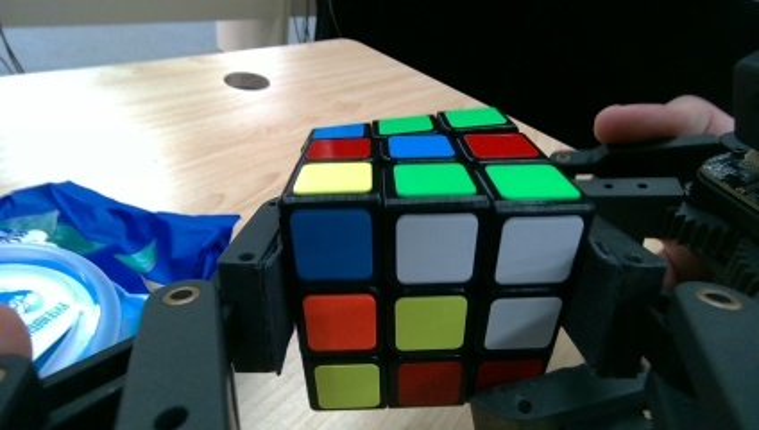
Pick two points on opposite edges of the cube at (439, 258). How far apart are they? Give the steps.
Real size ≈ 5.8 cm
Opposite edges: (287, 275), (581, 243)
Size in the image = √((581 − 287)² + (275 − 243)²) = 296 px
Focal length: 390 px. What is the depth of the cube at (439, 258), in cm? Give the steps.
Distance = focal length × real size ÷ size in the image = 390 × 5.8 ÷ 296 = 7.6 cm
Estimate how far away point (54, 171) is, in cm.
26.5
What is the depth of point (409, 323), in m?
0.083
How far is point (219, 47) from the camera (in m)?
2.015
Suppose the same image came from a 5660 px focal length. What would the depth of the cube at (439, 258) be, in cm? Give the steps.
Distance = focal length × real size ÷ size in the image = 5660 × 5.8 ÷ 296 = 110.9 cm
